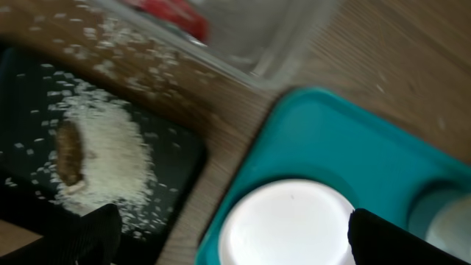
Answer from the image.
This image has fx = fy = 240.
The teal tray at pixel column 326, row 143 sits 23.8 cm from the gripper's fingertips.
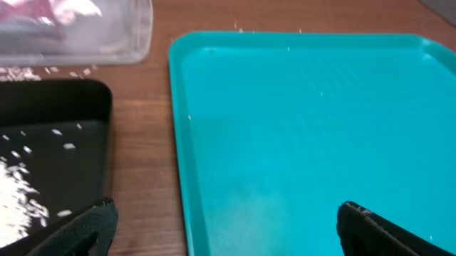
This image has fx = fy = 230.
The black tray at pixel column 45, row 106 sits 18.0 cm from the gripper's fingertips.
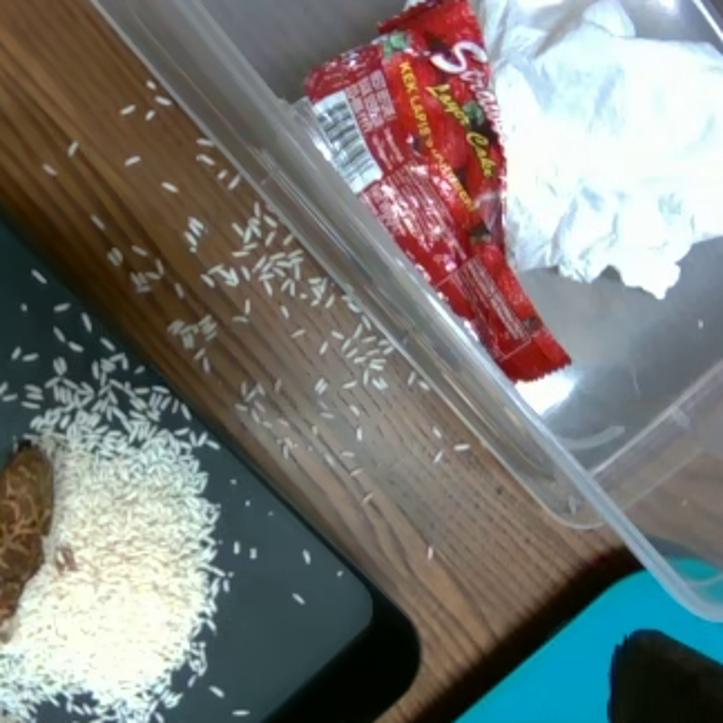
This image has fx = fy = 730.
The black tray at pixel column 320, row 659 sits 23.9 cm from the gripper's fingertips.
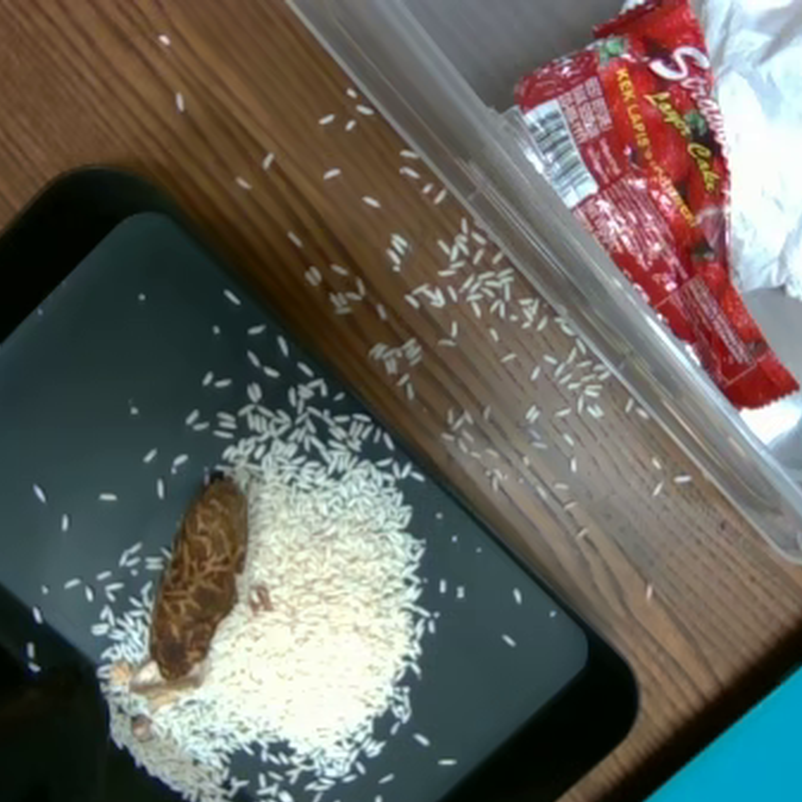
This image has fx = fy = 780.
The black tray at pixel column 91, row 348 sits 24.2 cm from the gripper's fingertips.
